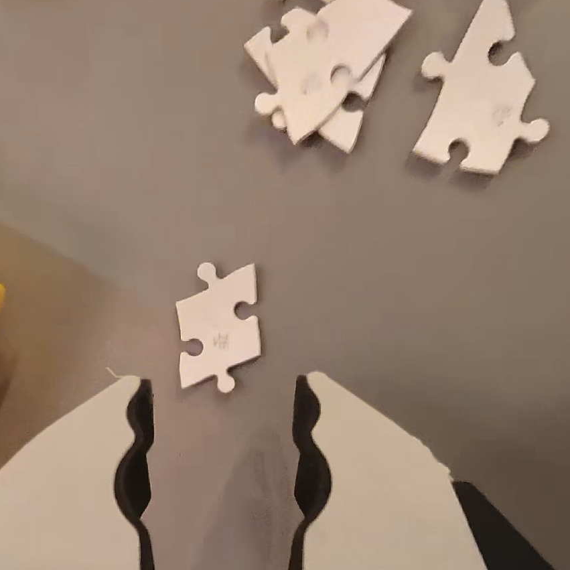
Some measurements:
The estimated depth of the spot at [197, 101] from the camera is 174 millimeters.
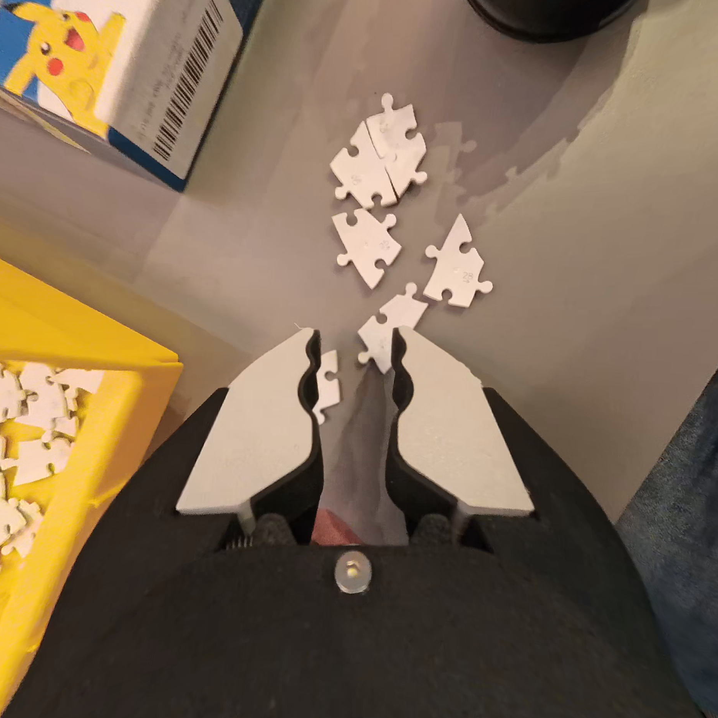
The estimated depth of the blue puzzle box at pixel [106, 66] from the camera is 113 millimeters.
